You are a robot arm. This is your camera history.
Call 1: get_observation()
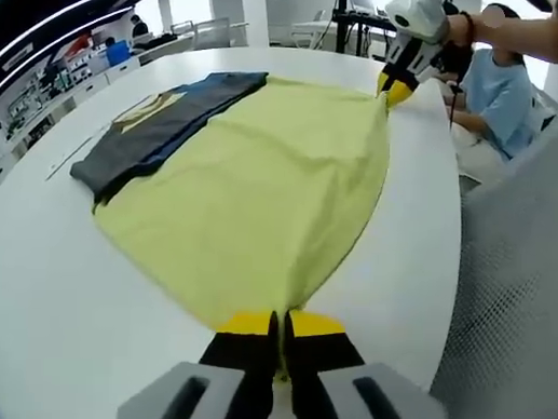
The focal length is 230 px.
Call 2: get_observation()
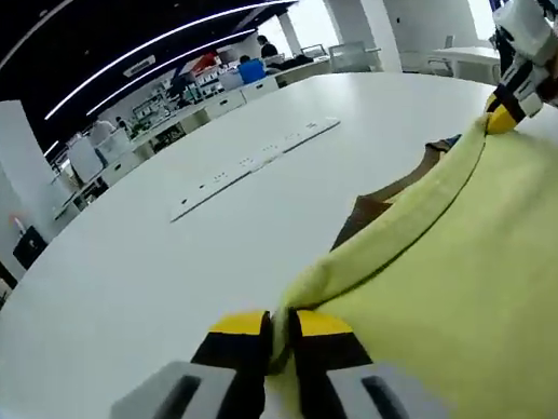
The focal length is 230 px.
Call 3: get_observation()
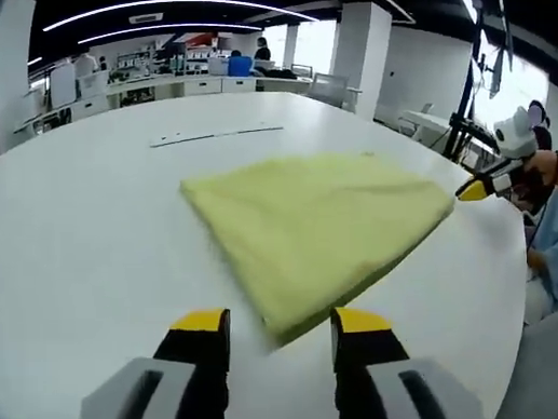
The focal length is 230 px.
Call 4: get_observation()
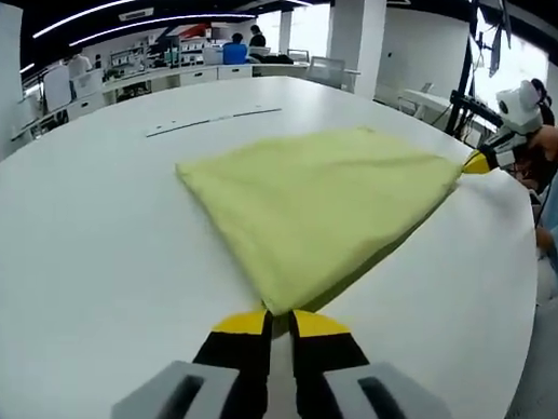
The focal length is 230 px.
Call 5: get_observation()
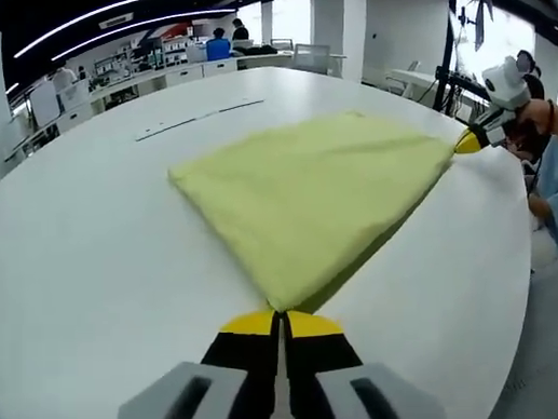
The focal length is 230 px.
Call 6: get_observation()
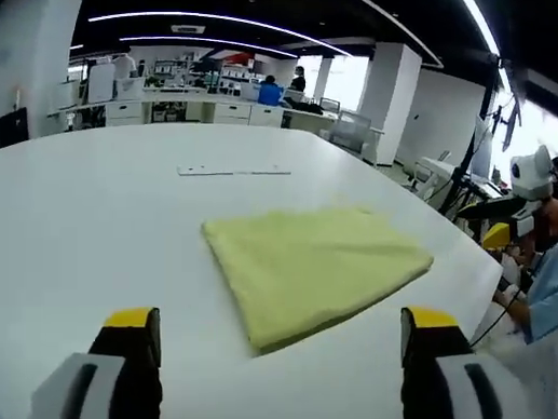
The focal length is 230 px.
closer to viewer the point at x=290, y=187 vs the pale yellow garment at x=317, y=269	The pale yellow garment at x=317, y=269.
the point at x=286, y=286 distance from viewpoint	0.270 metres.
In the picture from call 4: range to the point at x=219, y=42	4.280 metres.
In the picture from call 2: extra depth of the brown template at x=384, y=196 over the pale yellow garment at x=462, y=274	0.074 metres.
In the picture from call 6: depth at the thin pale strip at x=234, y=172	0.541 metres.
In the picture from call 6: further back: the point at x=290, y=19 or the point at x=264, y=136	The point at x=290, y=19.
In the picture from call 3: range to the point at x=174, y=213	0.213 metres.
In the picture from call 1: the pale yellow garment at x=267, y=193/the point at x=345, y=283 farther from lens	The pale yellow garment at x=267, y=193.
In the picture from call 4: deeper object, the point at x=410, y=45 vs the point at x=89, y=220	The point at x=410, y=45.
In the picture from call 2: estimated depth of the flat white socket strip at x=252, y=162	0.313 metres.
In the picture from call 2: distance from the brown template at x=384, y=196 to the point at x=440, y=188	0.047 metres.
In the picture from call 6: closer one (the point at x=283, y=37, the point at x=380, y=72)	The point at x=380, y=72.
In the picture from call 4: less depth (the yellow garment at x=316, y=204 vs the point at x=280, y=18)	The yellow garment at x=316, y=204.
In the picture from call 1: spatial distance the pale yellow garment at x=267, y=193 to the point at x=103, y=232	0.155 metres.
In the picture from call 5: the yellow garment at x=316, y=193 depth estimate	0.199 metres.
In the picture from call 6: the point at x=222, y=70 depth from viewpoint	5.233 metres.
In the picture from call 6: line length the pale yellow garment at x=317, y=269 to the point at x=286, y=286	0.059 metres.
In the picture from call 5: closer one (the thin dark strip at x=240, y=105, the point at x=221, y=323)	The point at x=221, y=323.
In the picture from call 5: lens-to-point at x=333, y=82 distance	0.673 metres.
